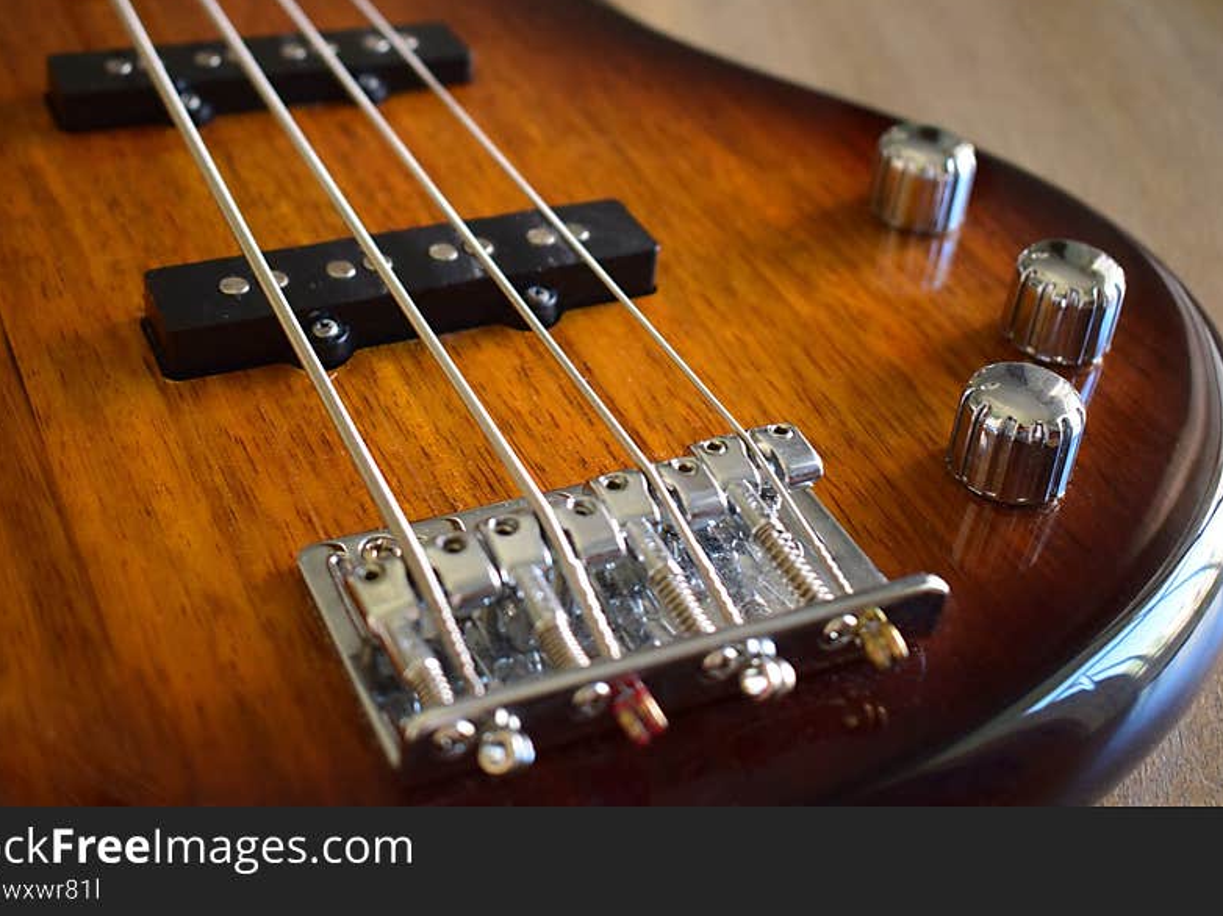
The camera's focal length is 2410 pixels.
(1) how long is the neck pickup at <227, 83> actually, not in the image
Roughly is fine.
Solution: 89 mm
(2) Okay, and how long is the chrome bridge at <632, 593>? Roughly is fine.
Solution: 89 mm
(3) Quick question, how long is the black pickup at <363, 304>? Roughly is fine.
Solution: 91 mm
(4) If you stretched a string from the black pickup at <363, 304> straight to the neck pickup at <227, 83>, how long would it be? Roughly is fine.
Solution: 100 mm
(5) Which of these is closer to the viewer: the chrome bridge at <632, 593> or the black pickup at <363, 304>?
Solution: The chrome bridge
